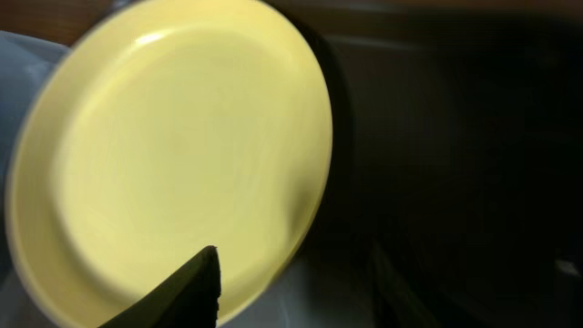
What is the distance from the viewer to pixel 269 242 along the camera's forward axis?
5.40 inches

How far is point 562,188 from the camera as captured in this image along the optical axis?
0.387ft

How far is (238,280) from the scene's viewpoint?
0.14m

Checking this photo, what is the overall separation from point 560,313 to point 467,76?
0.10 meters

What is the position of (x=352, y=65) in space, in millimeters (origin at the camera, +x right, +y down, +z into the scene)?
(33, -51, 155)

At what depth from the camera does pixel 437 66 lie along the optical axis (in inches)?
5.64

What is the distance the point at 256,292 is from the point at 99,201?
11.4 cm

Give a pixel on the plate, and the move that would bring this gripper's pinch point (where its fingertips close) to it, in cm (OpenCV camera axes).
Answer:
[173,154], offset (-6.5, -3.9, 7.3)

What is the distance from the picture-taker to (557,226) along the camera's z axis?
0.12m

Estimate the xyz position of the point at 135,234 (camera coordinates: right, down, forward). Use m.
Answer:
(-0.084, 0.039, 0.160)

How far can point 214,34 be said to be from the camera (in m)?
0.17

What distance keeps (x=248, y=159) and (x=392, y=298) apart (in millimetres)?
100

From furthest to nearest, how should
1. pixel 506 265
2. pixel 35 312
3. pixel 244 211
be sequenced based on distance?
pixel 35 312 → pixel 244 211 → pixel 506 265

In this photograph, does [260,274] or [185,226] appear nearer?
[260,274]

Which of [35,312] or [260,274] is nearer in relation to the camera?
[260,274]

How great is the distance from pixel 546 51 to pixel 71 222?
0.853 ft

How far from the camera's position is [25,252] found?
157 millimetres

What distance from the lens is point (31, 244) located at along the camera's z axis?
0.16 m
